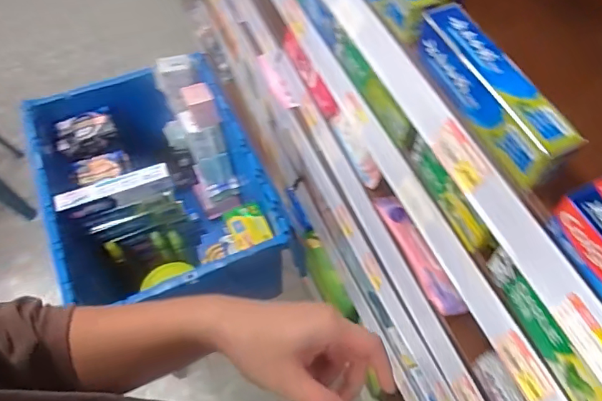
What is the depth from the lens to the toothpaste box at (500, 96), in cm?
43.9
